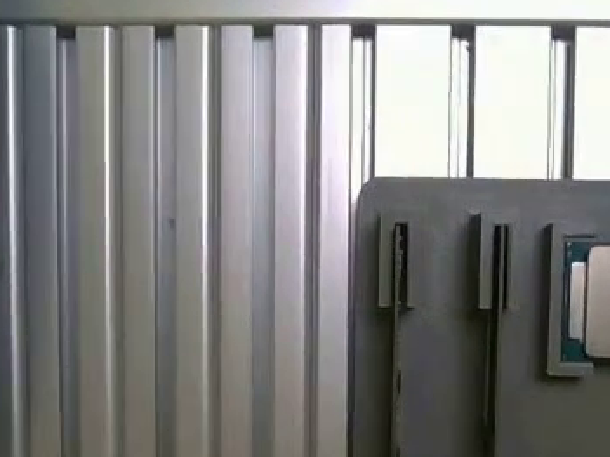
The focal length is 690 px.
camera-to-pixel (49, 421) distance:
28cm
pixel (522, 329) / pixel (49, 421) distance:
20cm
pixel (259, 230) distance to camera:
28cm
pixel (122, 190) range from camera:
29cm
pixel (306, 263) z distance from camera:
28cm
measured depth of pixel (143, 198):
29cm
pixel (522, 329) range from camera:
26cm
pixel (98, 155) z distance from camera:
29cm
